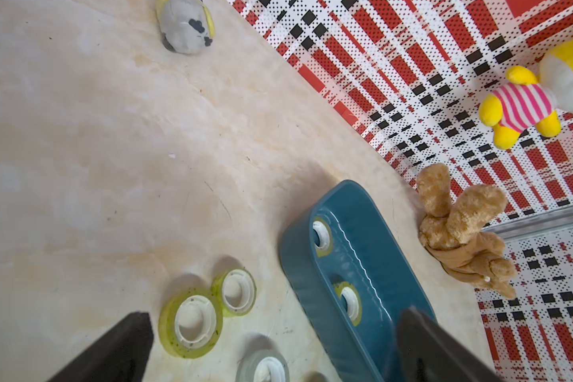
Input: For a 23 millimetres opening, is the tape roll near (191, 314) narrow enough?
Output: No
Input: the depth at the brown plush, in millimeters?
Output: 539
Input: Find the depth of the tape roll near (191, 314). (in millimeters)
Output: 230
